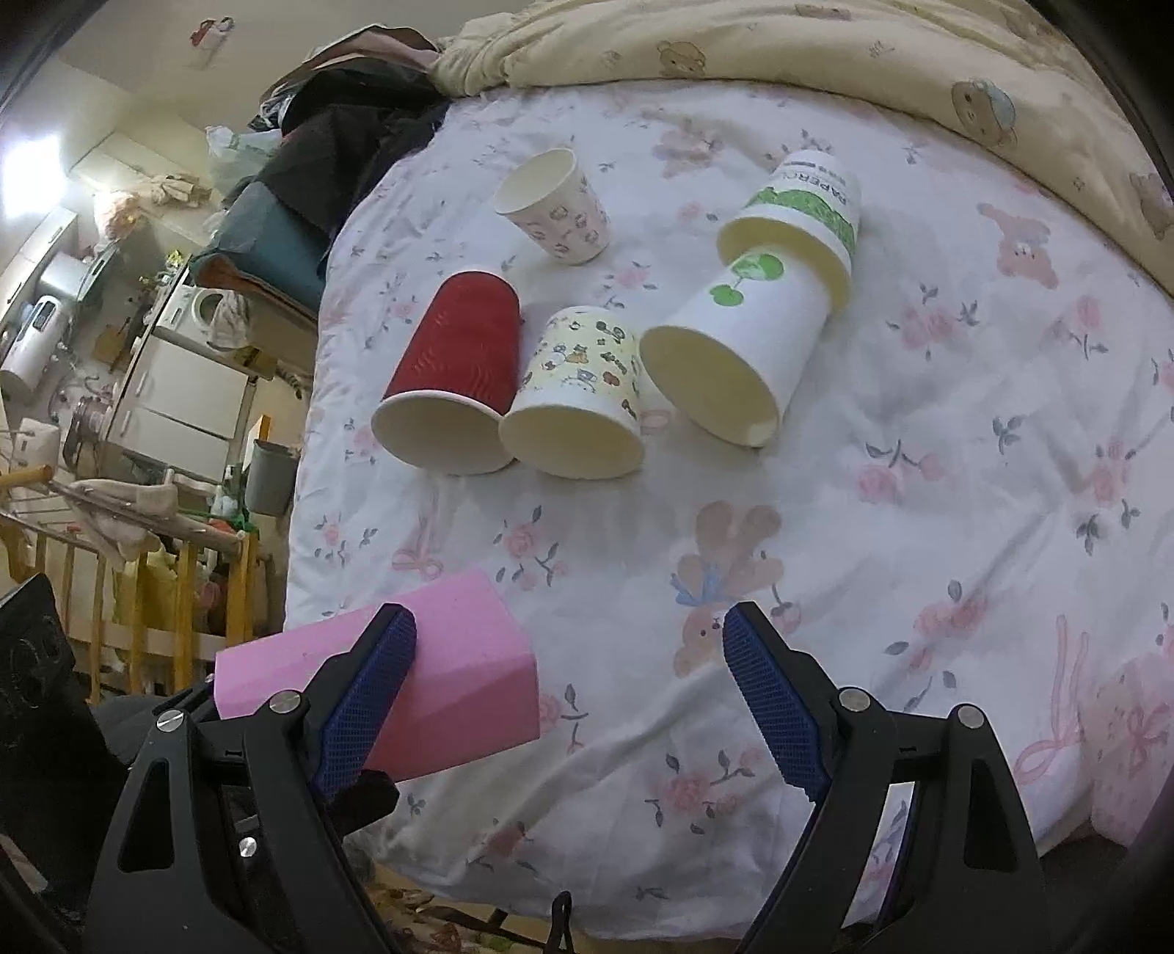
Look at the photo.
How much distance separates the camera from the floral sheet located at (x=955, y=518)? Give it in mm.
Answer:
137
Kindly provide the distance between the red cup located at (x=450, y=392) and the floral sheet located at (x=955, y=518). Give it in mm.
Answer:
243
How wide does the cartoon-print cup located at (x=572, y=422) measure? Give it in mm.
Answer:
57
